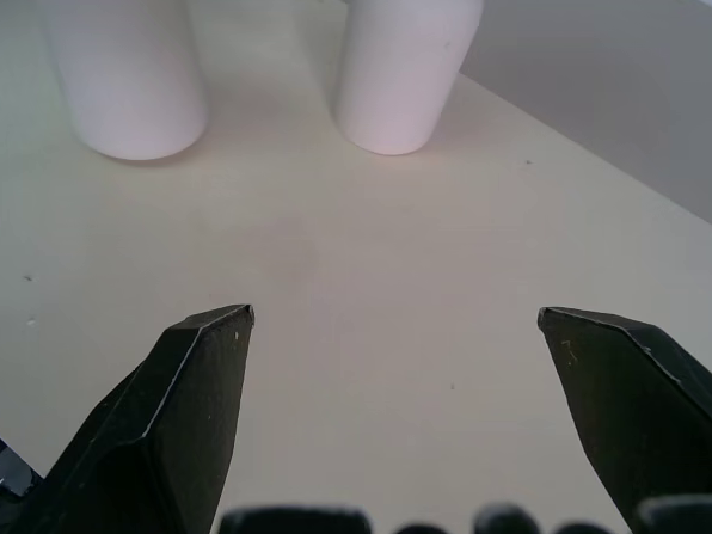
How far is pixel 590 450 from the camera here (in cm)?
8.2

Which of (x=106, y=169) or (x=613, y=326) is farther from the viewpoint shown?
(x=106, y=169)

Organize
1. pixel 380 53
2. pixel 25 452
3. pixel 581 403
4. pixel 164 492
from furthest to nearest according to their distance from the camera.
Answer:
pixel 380 53
pixel 25 452
pixel 581 403
pixel 164 492

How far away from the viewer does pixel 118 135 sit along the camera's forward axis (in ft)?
0.890

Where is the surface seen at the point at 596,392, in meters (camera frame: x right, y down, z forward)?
(0.042, 0.022, 0.081)

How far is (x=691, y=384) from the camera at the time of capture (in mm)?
64

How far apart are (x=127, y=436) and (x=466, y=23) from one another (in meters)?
0.295

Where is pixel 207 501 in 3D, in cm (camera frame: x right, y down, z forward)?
(-2.3, 3.6, 7.2)

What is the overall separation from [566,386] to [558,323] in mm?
13

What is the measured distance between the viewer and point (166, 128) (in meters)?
0.284

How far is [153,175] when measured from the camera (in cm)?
29.0

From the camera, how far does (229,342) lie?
0.294ft

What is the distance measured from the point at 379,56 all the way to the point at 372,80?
0.017 metres

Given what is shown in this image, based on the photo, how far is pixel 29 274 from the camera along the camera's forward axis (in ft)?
0.784

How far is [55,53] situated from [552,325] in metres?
0.266

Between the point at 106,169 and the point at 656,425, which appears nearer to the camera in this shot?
the point at 656,425

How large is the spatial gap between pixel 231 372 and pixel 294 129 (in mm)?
274

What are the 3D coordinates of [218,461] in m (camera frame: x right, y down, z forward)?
(-0.023, 0.033, 0.078)

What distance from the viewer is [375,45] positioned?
10.63 inches

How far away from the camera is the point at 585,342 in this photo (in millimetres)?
85

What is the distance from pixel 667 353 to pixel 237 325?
0.246 feet

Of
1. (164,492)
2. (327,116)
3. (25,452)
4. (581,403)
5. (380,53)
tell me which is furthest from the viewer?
(327,116)
